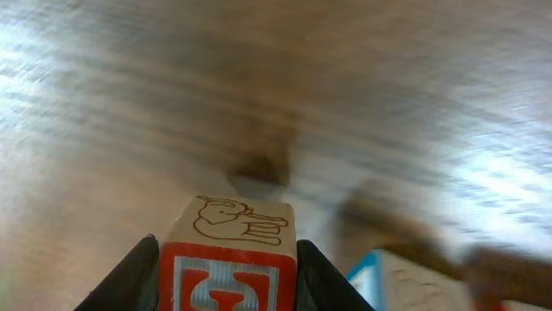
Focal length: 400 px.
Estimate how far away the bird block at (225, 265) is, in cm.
8.0
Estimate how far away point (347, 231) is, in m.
0.119
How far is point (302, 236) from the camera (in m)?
0.124
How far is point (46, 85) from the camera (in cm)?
11.3
